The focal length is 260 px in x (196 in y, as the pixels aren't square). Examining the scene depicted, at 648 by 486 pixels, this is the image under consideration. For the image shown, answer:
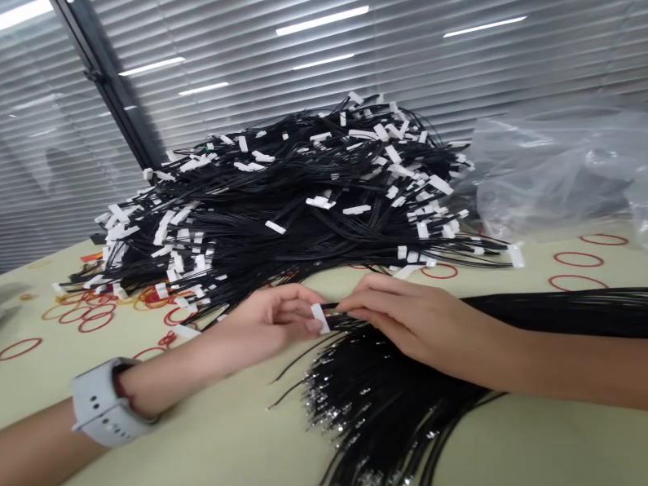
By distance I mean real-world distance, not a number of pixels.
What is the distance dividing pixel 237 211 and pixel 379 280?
0.225 metres

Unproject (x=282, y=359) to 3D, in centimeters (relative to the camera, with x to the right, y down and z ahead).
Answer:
(-3.5, 12.7, 20.9)

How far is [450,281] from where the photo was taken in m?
0.297

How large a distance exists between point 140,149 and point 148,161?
0.123 ft

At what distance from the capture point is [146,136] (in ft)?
1.735

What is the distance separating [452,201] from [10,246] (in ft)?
4.657

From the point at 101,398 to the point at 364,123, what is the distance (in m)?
0.567

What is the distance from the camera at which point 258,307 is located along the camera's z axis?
19.4 centimetres

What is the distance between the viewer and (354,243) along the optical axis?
31.5 centimetres

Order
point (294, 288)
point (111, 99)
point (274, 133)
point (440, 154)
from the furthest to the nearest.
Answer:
point (111, 99), point (274, 133), point (440, 154), point (294, 288)

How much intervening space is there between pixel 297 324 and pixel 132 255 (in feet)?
1.045

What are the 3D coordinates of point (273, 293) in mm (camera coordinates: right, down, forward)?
(-42, 56, 209)

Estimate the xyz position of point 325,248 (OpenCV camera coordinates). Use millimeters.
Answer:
(0, 10, 331)

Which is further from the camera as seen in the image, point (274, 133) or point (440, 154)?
point (274, 133)

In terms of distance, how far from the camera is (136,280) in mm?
342

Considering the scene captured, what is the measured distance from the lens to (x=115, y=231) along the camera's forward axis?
361 millimetres

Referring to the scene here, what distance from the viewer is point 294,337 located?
19.3 cm

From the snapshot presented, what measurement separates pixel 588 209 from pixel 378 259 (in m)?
0.272

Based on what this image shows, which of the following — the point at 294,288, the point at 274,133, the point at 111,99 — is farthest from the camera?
the point at 111,99

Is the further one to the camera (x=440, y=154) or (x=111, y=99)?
(x=111, y=99)

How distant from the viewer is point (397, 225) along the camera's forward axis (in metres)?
0.328

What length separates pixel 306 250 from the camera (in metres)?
0.322
